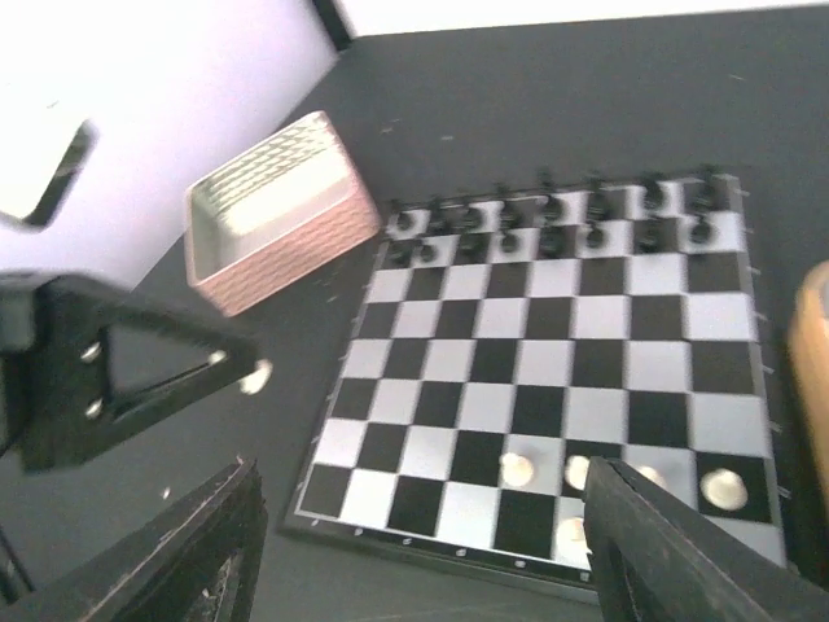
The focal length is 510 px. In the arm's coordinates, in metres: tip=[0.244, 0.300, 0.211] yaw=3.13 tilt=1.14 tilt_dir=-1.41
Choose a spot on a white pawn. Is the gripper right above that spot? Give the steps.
White pawn: pixel (516, 467)
Where the gripper would land: (571, 614)
Gap right in the picture ≈ -0.014 m
Gap up in the picture ≈ 0.066 m
Picture right, in the arm's axes = (cos(yaw), sin(yaw)) = (cos(3.13), sin(3.13)) = (-1.000, 0.012)
Picture up, in the arm's axes = (-sin(yaw), cos(yaw)) = (-0.012, -1.000)
Move = gap right · picture right + gap up · picture up = -0.014 · (-1.000, 0.012) + 0.066 · (-0.012, -1.000) = (0.013, -0.066) m
Goal = tip + move = (0.244, 0.300) + (0.013, -0.066) = (0.257, 0.234) m
Distance to move = √(0.013² + (-0.066)²) = 0.067 m
Lined up (within 0.02 m)? 0.067 ≥ 0.02, so no
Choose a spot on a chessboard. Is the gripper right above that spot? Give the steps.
Chessboard: pixel (545, 329)
Where the gripper would land: (571, 614)
Gap right in the picture ≈ 0.013 m, ignoring height (the point only appears left of the landing spot because of the viewpoint)
Gap up in the picture ≈ 0.154 m
Picture right, in the arm's axes = (cos(yaw), sin(yaw)) = (cos(3.13), sin(3.13)) = (-1.000, 0.012)
Picture up, in the arm's axes = (-sin(yaw), cos(yaw)) = (-0.012, -1.000)
Move = gap right · picture right + gap up · picture up = 0.013 · (-1.000, 0.012) + 0.154 · (-0.012, -1.000) = (-0.015, -0.154) m
Goal = tip + move = (0.244, 0.300) + (-0.015, -0.154) = (0.229, 0.146) m
Distance to move = √((-0.015)² + (-0.154)²) = 0.155 m
Lined up (within 0.02 m)? 0.155 ≥ 0.02, so no
